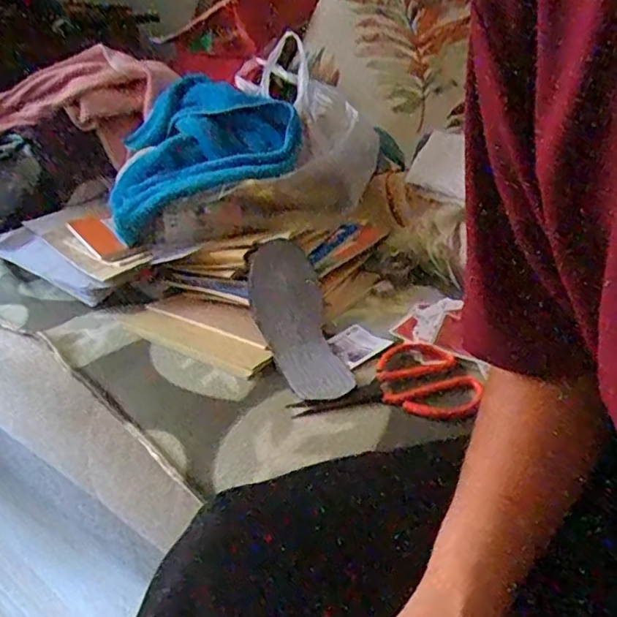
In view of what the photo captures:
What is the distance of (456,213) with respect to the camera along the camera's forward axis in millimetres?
734

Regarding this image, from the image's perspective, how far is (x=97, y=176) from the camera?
98.1 cm

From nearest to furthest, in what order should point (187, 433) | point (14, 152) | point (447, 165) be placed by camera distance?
point (187, 433), point (447, 165), point (14, 152)

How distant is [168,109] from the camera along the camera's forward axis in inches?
32.49

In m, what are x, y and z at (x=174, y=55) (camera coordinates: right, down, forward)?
(-0.228, -0.430, 0.994)

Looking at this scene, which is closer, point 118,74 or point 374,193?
point 374,193

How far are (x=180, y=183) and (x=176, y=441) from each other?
0.35m

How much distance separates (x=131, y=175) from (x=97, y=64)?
297 mm

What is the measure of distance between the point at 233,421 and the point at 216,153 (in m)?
0.42

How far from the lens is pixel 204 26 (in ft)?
3.34

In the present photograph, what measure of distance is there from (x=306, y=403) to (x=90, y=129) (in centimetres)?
63.3

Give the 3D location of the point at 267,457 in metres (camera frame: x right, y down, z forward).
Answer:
(-0.033, 0.120, 0.472)

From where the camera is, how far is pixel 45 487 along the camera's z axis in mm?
872

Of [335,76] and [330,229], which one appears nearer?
[330,229]

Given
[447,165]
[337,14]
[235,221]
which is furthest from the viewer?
[337,14]

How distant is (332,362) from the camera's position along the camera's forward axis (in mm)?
579

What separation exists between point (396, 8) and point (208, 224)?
1.586 ft

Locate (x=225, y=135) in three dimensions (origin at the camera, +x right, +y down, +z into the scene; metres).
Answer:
(-0.112, -0.233, 0.787)

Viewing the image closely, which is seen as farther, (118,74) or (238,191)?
(118,74)

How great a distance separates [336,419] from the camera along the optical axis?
504 mm

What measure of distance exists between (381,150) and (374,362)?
1.198 ft

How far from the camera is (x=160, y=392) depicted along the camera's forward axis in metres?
0.55

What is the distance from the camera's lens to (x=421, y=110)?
85.8 centimetres
